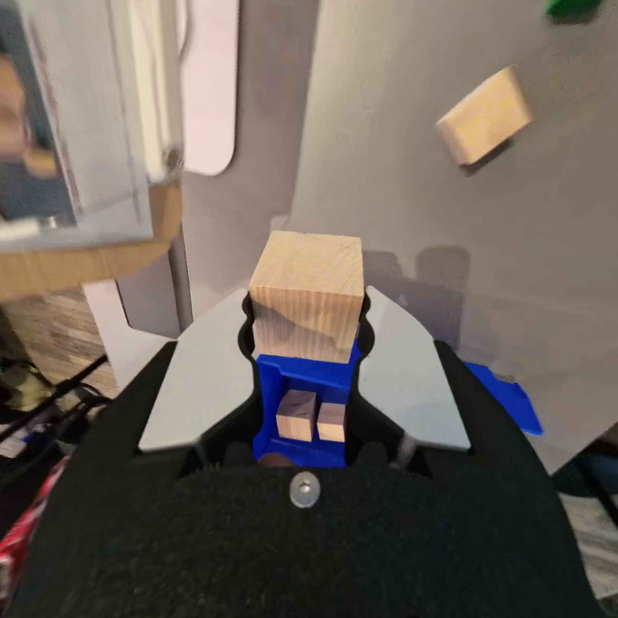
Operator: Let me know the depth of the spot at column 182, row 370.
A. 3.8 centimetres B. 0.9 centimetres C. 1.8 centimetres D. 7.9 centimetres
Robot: D
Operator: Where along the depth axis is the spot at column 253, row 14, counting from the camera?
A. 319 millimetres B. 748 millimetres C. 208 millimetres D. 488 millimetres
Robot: C
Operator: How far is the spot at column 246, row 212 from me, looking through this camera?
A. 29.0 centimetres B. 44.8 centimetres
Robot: A
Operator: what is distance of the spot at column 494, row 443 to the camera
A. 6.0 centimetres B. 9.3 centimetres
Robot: A
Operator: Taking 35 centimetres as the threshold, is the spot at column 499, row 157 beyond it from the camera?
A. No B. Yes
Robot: A
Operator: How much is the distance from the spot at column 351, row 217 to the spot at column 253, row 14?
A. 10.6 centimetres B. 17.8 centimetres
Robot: B
